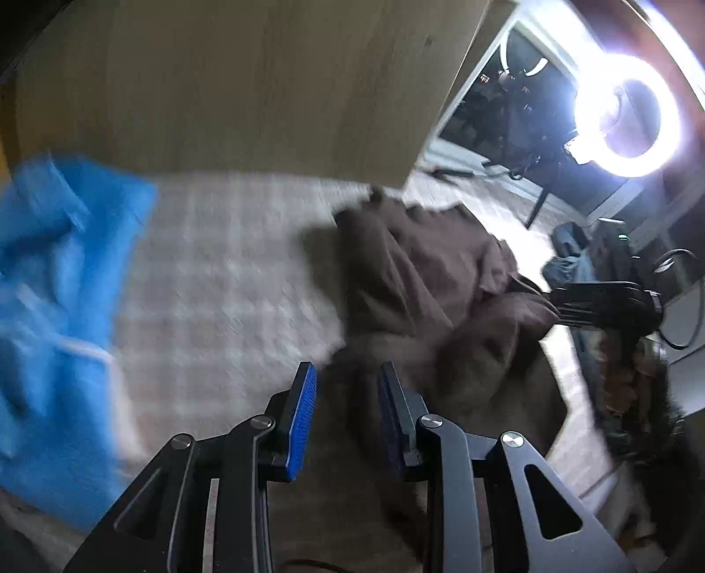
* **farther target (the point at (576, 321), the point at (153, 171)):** the point at (153, 171)
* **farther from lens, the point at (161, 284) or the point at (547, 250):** the point at (547, 250)
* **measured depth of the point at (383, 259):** 22.7 cm
